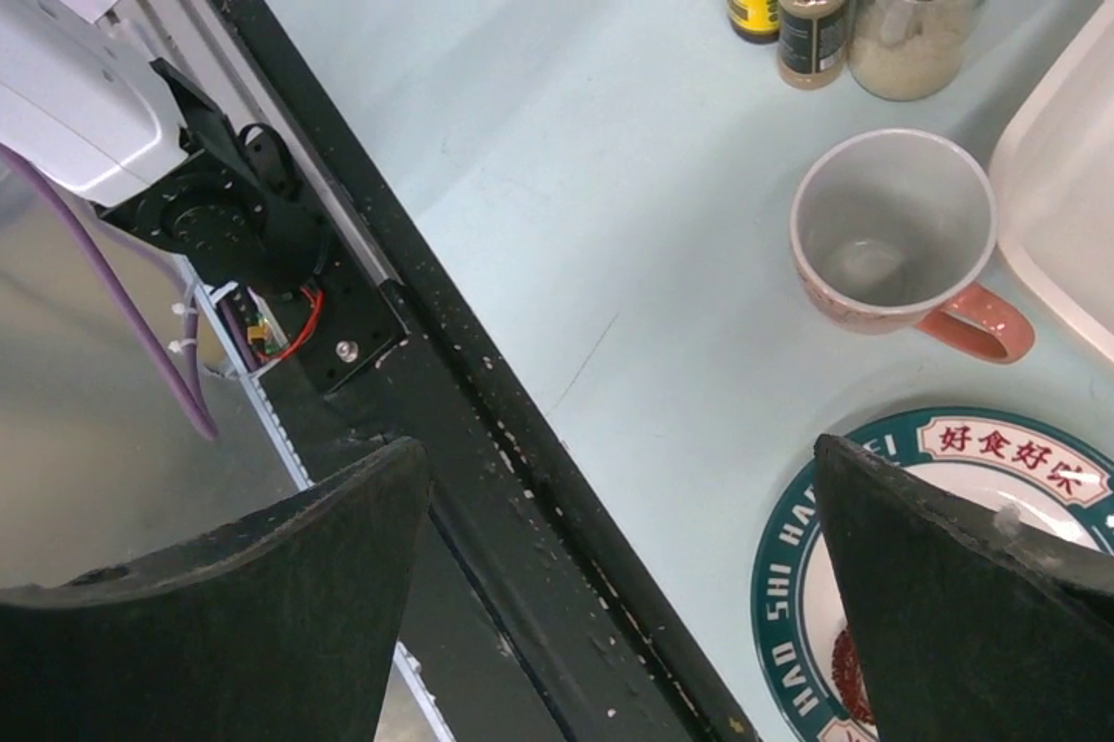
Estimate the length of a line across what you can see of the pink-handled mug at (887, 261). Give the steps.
Actual span ≈ 7.7 cm
Edge pixels: (805, 286), (995, 230)
Span in pixels = √((995 - 805)² + (286 - 230)²) = 198 px
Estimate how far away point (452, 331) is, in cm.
44.3
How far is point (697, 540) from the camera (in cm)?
37.2
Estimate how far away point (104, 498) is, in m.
0.475
